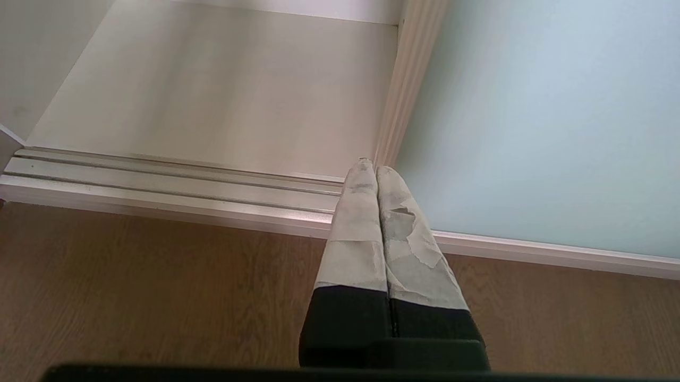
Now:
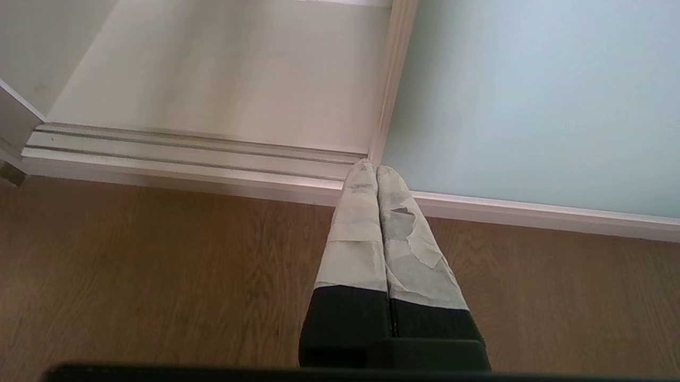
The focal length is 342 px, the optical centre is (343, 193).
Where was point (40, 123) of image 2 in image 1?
[20, 147]
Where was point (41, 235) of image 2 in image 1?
[18, 269]
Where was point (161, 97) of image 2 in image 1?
[149, 120]
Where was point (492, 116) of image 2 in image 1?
[503, 168]
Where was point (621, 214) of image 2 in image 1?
[633, 254]
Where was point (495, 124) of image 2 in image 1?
[506, 175]
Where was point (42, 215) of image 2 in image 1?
[21, 246]
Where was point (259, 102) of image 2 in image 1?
[253, 127]
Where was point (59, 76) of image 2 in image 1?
[41, 97]
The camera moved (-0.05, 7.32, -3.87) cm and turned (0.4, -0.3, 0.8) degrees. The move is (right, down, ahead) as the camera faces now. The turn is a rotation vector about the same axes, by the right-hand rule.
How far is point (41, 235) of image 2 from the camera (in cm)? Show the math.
Match in image 1: (18, 269)
Lens distortion: small
With the camera's turn undone = (18, 269) rotated by (-0.4, 0.3, -0.8) degrees = (22, 276)
Disparity in y = 276 - 235 = 41 px
Pixels from centre = 276 - 193 = 83 px
Depth = (focal length · move down - pixels from centre · move ahead) / disparity = (342 · 7.32 - 83 · (-3.87)) / 41 = (2503.44 - (-321.21)) / 41 = 2824.65 / 41 = 68.9 cm
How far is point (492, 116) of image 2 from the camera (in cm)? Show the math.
Match in image 1: (503, 168)
Lens distortion: small
With the camera's turn undone = (503, 168) rotated by (-0.4, 0.3, -0.8) degrees = (505, 168)
Disparity in y = 168 - 116 = 52 px
Pixels from centre = 168 - 193 = -25 px
Depth = (focal length · move down - pixels from centre · move ahead) / disparity = (342 · 7.32 - (-25) · (-3.87)) / 52 = (2503.44 - 96.75) / 52 = 2406.69 / 52 = 46.3 cm
